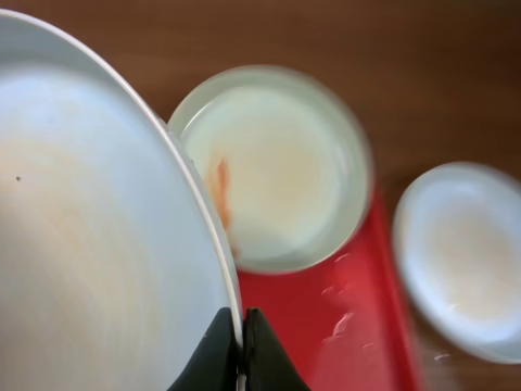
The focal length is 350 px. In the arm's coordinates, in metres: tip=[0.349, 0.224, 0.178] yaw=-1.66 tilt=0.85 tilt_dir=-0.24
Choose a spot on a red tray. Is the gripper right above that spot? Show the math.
Red tray: pixel (333, 305)
Where the gripper would land: (196, 337)
Gap right in the image ≈ 0.114 m
Gap up in the image ≈ 0.026 m
Image right, in the arm's axes = (cos(yaw), sin(yaw)) = (cos(-1.66), sin(-1.66)) = (-0.089, -0.996)
Image up, in the arm's axes = (-sin(yaw), cos(yaw)) = (0.996, -0.089)
Move = gap right × image right + gap up × image up = 0.114 × (-0.089, -0.996) + 0.026 × (0.996, -0.089) = (0.016, -0.116) m
New position = tip + move = (0.349, 0.224) + (0.016, -0.116) = (0.365, 0.108) m
Length of the move = √(0.016² + (-0.116)²) = 0.117 m
Lined up (within 0.02 m)? 0.117 ≥ 0.02, so no
